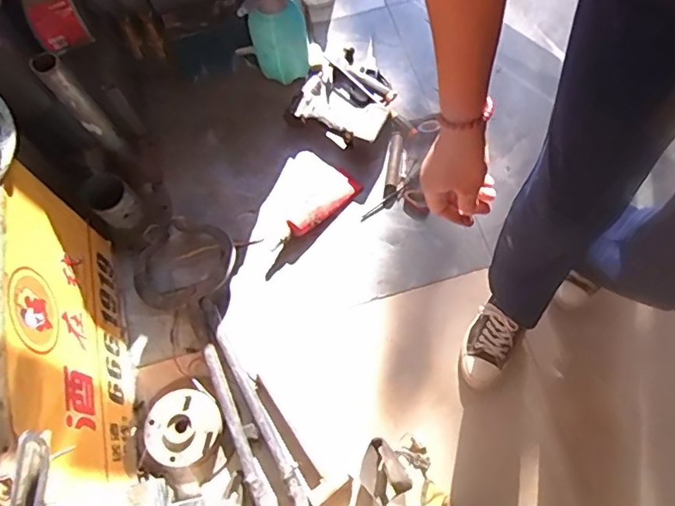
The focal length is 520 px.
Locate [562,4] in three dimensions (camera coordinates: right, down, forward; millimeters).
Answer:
(617, -683, 1386)

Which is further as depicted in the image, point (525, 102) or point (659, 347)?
point (525, 102)

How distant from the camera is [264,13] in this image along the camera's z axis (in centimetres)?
113.3

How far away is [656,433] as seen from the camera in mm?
1001

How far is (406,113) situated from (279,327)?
601 millimetres

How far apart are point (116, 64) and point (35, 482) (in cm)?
98.0

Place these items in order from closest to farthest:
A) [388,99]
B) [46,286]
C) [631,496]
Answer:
[46,286]
[631,496]
[388,99]

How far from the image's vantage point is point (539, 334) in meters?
1.06

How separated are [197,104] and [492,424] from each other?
40.40 inches

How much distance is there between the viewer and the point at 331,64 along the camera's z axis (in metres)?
1.34

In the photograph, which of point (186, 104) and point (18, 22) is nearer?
point (18, 22)

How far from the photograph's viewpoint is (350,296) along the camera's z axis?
113.6 cm

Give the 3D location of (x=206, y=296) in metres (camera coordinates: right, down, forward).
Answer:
(-0.273, 0.092, 1.117)

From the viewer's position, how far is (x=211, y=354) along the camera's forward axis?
1.05m

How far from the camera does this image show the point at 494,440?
100.4 cm

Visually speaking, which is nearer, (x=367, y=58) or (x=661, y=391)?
(x=661, y=391)

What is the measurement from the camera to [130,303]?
3.574ft

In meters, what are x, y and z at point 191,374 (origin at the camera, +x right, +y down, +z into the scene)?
(-0.294, 0.246, 1.085)

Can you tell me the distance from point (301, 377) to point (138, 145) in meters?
0.64

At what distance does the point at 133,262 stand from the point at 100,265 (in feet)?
0.26

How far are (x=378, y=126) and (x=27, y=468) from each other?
94.8cm

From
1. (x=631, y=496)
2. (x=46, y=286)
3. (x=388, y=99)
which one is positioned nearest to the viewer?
(x=46, y=286)

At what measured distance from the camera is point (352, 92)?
1.31m
